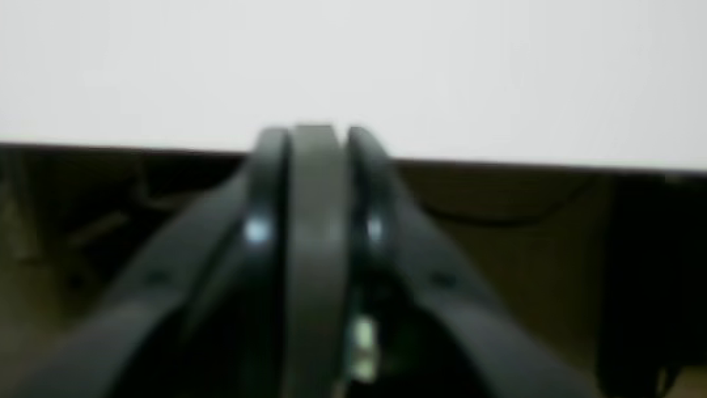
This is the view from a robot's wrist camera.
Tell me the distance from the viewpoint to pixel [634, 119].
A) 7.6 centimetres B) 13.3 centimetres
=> B
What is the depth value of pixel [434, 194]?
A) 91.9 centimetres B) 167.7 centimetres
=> A
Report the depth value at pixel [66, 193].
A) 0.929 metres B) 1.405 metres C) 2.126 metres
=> A
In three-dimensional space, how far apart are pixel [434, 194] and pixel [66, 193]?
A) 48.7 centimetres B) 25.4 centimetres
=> A
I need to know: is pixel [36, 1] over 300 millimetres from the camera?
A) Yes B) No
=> B
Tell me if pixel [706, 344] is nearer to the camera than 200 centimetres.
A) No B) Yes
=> B
